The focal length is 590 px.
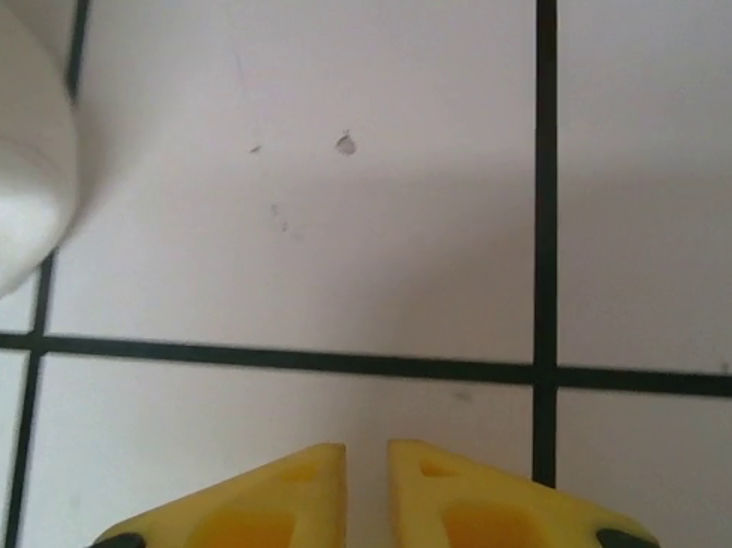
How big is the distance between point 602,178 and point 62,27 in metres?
0.12

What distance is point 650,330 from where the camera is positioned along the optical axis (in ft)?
0.33

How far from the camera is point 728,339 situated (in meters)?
0.10

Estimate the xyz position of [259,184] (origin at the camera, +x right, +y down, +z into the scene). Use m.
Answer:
(-0.021, -0.018, 0.115)

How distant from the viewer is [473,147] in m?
0.11

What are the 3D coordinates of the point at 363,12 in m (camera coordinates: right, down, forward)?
(-0.001, -0.052, 0.116)

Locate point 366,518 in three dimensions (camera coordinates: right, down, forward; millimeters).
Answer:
(0, 43, 104)

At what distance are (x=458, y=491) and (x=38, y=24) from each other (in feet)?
0.43

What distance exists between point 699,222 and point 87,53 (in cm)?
12.7

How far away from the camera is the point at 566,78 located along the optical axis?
0.11 meters

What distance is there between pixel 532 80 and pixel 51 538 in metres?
0.13

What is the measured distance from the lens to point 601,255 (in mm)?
103

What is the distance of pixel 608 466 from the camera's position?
9.8cm

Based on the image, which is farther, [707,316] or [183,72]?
[183,72]

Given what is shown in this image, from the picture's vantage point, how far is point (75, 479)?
0.11 meters

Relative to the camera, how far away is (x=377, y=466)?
10.5cm

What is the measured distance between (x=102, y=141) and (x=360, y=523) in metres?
0.09

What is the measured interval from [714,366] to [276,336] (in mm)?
75

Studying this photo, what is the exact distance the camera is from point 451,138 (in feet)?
0.36

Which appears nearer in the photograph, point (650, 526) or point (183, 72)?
point (650, 526)
